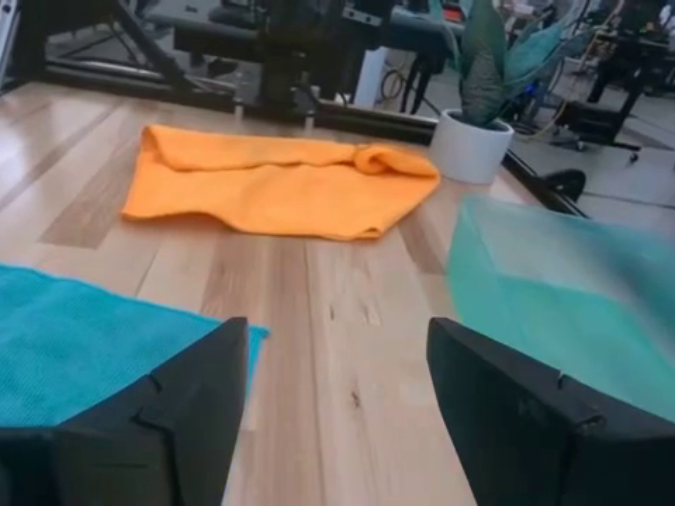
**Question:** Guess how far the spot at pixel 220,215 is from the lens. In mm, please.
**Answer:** 392

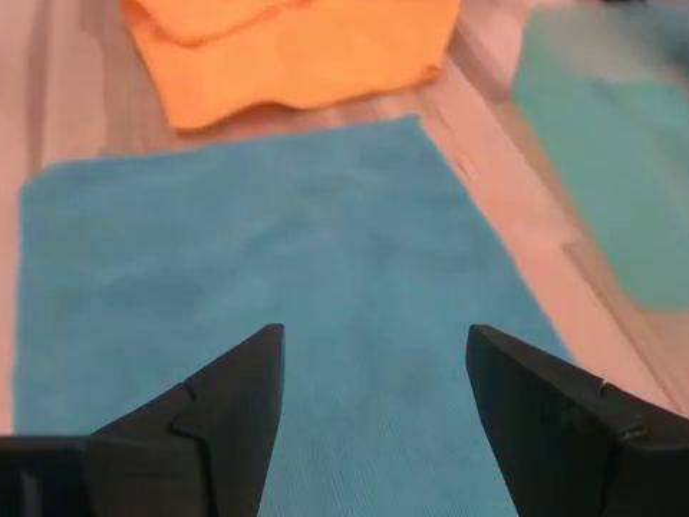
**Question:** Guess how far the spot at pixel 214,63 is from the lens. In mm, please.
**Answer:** 392

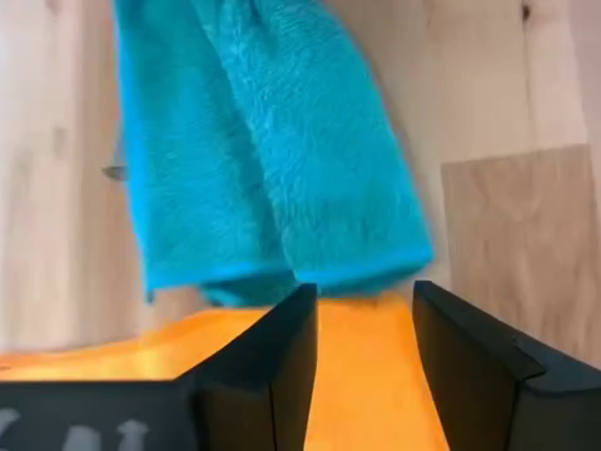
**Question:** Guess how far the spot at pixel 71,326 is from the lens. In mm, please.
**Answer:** 203

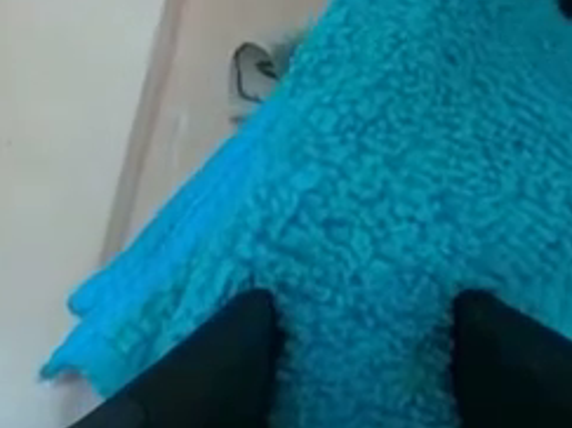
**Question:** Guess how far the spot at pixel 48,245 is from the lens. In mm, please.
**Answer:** 103

